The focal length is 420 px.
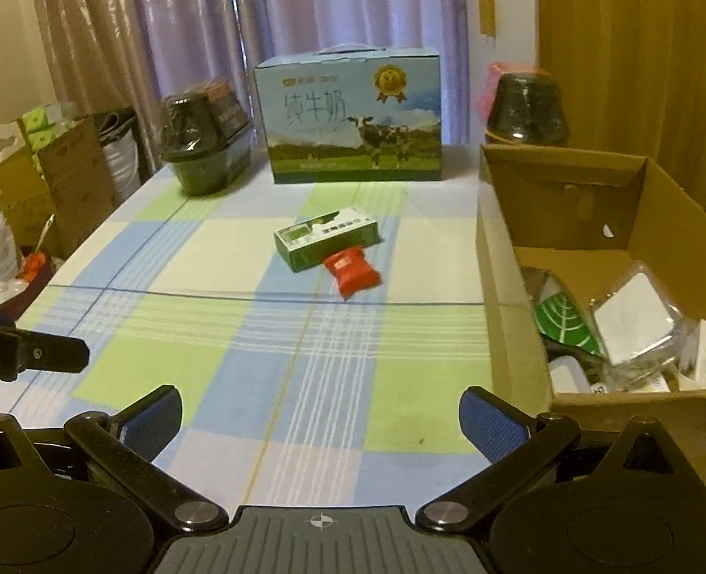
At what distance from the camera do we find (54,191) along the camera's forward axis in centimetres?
103.0

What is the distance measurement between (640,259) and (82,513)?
0.55m

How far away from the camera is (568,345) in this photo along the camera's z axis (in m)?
0.28

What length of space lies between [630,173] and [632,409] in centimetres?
35.2

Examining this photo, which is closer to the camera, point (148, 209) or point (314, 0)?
point (148, 209)

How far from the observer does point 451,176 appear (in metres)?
0.66

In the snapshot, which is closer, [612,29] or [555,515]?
[555,515]

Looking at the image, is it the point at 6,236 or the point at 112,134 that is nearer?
the point at 6,236

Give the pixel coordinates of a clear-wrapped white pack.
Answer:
(635, 318)

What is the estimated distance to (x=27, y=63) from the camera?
1389mm

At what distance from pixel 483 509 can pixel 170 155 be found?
26.73 inches

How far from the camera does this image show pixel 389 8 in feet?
4.14

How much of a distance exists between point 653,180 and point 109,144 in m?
1.63

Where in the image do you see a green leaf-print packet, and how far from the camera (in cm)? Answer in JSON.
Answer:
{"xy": [564, 323], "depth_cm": 29.5}

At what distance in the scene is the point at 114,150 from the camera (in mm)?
1378

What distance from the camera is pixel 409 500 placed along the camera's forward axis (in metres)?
0.27

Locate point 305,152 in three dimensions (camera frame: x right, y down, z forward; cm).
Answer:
(-7.2, -21.0, 64.2)

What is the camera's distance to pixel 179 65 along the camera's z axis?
1427 millimetres

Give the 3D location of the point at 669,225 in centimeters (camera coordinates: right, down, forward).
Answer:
(33.6, -6.4, 35.6)
